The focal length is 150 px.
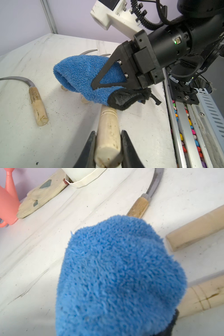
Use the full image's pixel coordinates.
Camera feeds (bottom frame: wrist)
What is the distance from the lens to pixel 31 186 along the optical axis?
2.108ft

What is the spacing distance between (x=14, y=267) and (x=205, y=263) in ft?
1.447

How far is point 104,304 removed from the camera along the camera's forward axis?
55 millimetres

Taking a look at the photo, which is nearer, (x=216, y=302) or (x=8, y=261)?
(x=216, y=302)

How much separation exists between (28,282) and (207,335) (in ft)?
1.126

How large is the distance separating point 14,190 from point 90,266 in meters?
0.660

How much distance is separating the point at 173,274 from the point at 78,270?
0.042m

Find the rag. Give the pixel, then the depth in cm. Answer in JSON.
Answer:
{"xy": [113, 299], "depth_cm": 5.6}

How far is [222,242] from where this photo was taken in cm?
18.9

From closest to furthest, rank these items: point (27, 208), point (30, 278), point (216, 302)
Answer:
point (216, 302)
point (30, 278)
point (27, 208)

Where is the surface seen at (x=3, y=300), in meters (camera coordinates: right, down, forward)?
(-0.280, 0.116, 0.347)

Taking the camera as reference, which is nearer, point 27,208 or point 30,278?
point 30,278

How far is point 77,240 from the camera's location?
8.2 cm

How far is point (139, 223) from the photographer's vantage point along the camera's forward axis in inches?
3.43

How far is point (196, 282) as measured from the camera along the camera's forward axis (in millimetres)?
179

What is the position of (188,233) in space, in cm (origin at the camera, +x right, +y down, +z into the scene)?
(8.6, -1.8, 18.9)

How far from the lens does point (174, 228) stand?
22.6cm

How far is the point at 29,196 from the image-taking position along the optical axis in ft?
1.843
